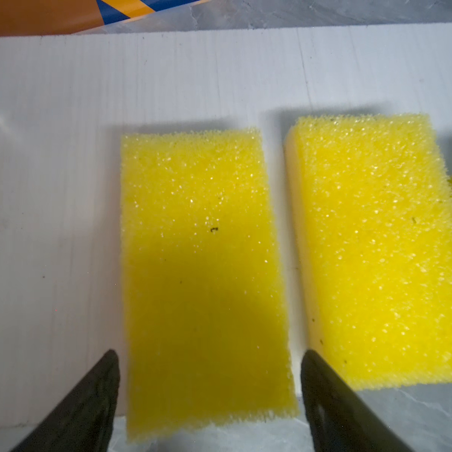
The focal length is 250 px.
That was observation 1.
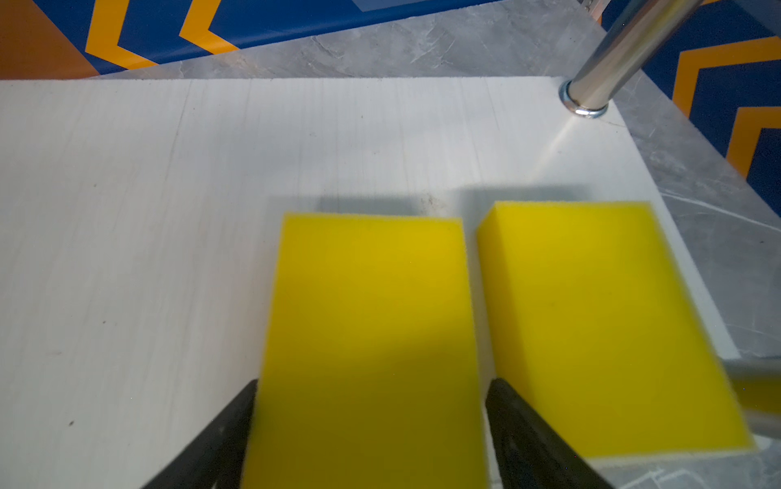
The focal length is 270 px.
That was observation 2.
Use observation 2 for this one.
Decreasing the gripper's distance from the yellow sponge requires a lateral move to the right.
